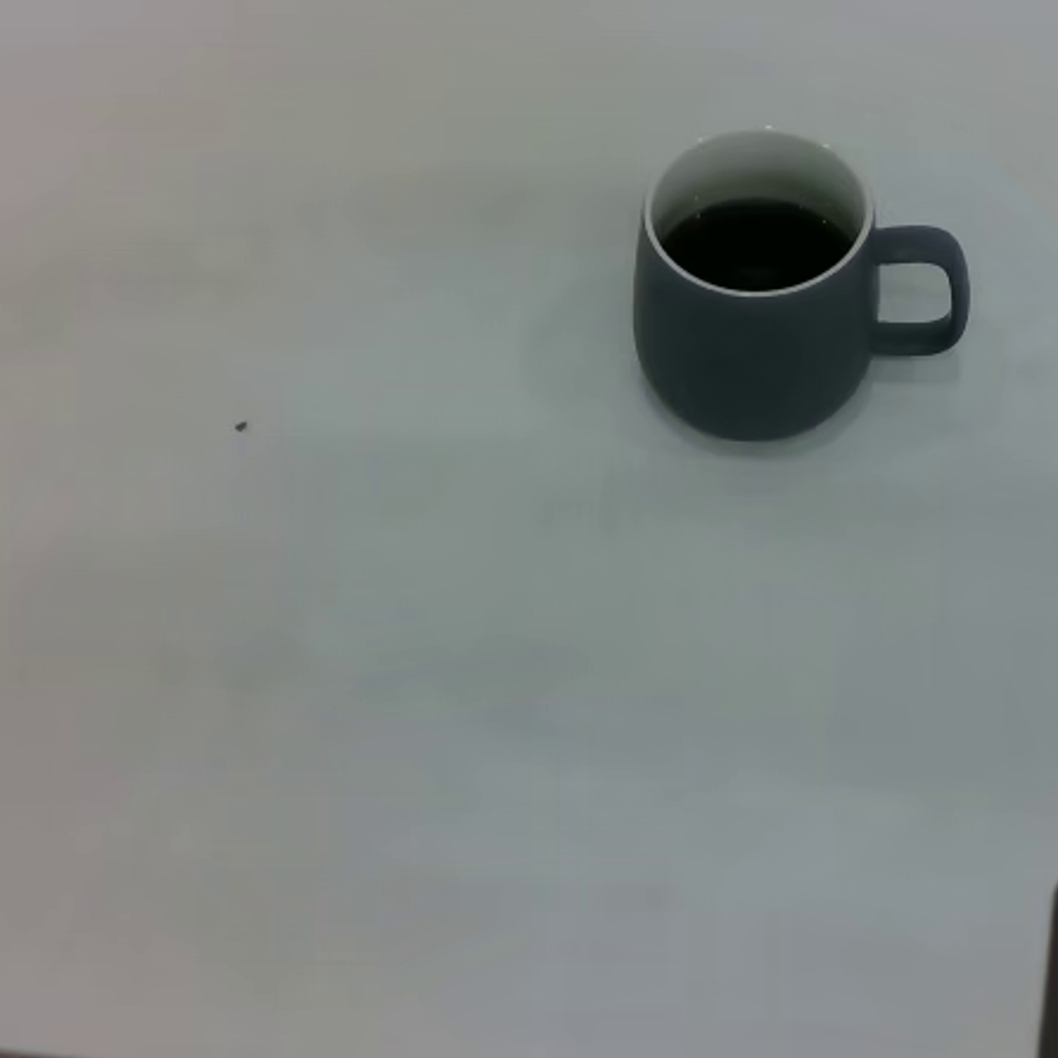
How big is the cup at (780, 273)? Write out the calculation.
Real span: about 10.9 cm
Opposite edges: (703, 140), (850, 392)
Apparent span = sqrt((850 - 703)^2 + (392 - 140)^2) = 292 px
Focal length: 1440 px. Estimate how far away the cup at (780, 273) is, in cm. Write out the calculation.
Distance = focal length * real span / apparent span = 1440 * 10.9 / 292 = 53.8 cm
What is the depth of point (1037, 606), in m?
0.53
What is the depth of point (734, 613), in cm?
53.0
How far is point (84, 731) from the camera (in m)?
0.51
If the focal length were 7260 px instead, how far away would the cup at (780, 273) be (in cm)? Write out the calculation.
Distance = focal length * real span / apparent span = 7260 * 10.9 / 292 = 271.0 cm
